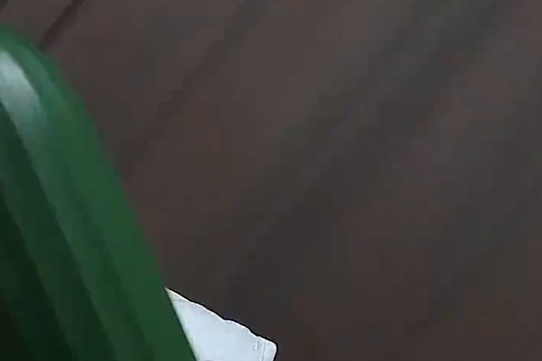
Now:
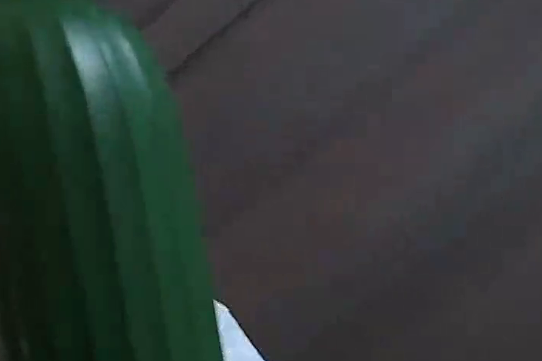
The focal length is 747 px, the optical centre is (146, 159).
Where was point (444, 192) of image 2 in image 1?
[316, 119]
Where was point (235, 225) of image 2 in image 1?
[124, 190]
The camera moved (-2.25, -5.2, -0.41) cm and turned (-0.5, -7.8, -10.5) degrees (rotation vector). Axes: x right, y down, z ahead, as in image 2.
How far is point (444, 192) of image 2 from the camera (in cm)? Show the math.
Match in image 1: (316, 119)
Lens distortion: small
Corrected for the turn = (316, 119) rotated by (0.5, 7.8, 10.5) degrees = (432, 153)
Disparity in y = 153 - 192 = -39 px
Pixels from centre = 153 - 159 = -6 px
Depth = (focal length · move down - pixels from centre · move ahead) / disparity = (747 · (-5.2) - (-6) · (-0.41)) / (-39) = (-3884.4 - 2.46) / (-39) = -3886.86 / (-39) = 99.7 cm
